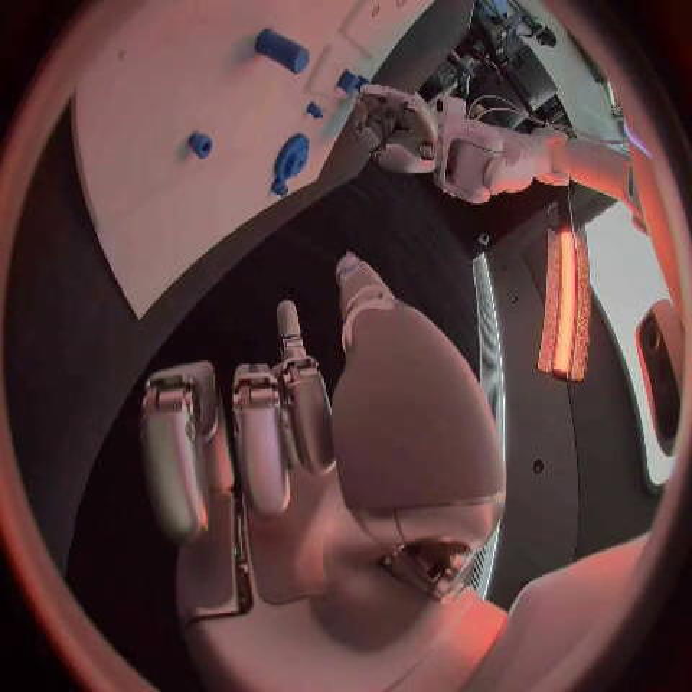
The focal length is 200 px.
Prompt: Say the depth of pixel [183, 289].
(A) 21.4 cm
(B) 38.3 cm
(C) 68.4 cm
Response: A

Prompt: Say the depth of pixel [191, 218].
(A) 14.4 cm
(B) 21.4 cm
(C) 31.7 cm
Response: A

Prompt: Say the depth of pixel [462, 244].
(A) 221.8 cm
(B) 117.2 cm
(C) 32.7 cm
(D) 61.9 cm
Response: A

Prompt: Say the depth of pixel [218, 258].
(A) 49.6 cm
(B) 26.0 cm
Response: B

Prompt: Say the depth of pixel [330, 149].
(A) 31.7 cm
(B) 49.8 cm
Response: A

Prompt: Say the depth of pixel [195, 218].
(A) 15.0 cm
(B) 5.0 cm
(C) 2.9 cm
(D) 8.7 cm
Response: A

